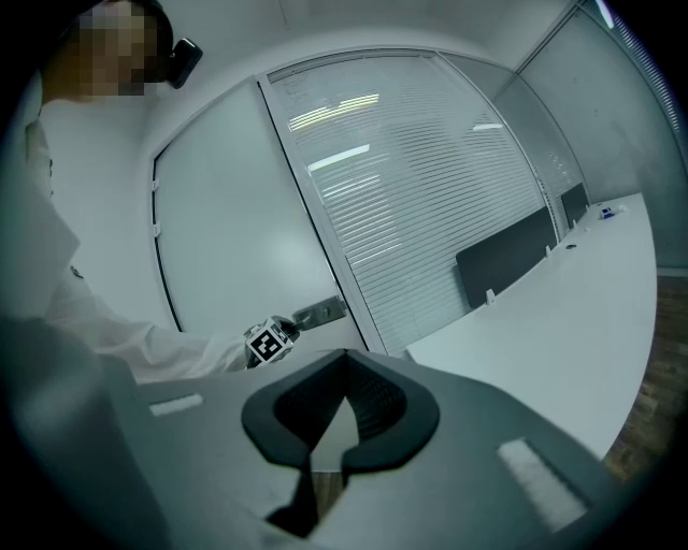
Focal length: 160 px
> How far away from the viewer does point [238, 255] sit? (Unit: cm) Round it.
Around 57 cm.
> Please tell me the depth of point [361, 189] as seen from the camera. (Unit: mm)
Around 565 mm.
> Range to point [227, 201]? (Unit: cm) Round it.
Around 56 cm.
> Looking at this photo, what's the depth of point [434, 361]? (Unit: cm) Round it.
Around 42 cm.
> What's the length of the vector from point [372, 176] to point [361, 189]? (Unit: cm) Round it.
Around 7 cm.
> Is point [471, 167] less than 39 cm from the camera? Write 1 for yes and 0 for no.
0
